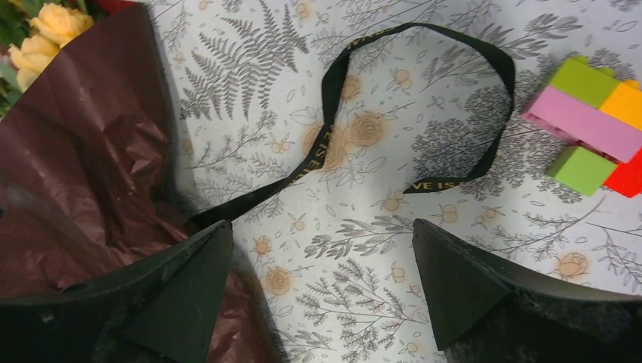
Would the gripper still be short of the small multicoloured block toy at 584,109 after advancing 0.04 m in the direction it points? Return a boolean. true
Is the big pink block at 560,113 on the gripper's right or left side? right
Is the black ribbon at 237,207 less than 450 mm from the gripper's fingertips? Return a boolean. true
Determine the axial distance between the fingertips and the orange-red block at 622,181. 60 mm
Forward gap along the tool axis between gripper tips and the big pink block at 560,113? 85 mm
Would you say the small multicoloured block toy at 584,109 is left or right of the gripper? right
